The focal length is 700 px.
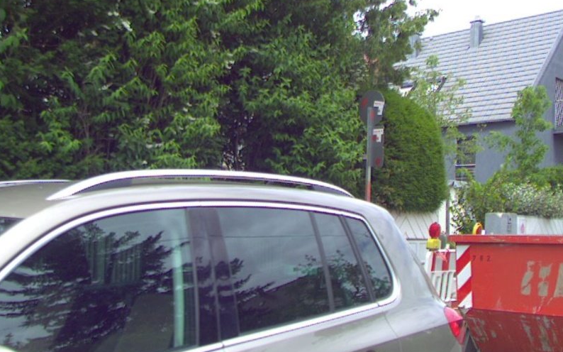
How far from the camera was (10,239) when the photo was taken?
186 centimetres

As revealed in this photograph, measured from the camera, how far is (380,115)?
31.9 ft

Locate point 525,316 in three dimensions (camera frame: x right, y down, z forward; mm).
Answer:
(2189, 1246, 6796)

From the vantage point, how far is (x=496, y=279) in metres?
6.92

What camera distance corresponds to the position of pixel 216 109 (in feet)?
23.8

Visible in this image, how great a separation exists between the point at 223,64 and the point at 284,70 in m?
0.94

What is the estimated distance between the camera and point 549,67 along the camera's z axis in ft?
107

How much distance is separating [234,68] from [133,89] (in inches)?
60.6

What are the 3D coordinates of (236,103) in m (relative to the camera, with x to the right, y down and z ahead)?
(-0.53, -0.79, 8.04)

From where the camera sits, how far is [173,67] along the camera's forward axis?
668cm

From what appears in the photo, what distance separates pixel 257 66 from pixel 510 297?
349 cm

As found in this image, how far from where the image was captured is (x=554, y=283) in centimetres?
659

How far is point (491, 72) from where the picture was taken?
112 feet

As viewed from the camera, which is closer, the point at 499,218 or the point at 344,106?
the point at 344,106

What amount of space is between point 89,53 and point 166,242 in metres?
4.25

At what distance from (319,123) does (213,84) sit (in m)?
1.59

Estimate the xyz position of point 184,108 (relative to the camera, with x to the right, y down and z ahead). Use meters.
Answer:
(-0.97, -0.65, 6.92)

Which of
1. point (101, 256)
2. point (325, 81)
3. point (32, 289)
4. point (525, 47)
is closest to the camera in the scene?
point (101, 256)

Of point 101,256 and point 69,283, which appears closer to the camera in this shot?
point 101,256

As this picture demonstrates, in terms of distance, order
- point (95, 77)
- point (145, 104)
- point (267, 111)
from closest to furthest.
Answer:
point (95, 77) < point (145, 104) < point (267, 111)

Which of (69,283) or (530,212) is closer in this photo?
(69,283)

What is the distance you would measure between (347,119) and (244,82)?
1.39m

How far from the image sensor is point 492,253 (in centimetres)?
692
